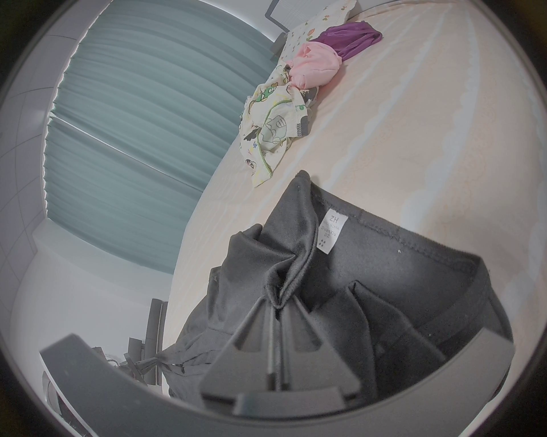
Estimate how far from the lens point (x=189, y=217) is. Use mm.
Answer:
Approximately 1700 mm.
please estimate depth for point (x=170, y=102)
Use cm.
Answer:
Maybe 96.1 cm.
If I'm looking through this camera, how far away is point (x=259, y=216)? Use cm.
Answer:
It's about 21.0 cm away.
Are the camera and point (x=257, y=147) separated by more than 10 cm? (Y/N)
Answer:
Y
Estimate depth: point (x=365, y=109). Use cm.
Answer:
12.3 cm from the camera.
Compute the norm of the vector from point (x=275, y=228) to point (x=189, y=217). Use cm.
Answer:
It's about 187.3 cm.
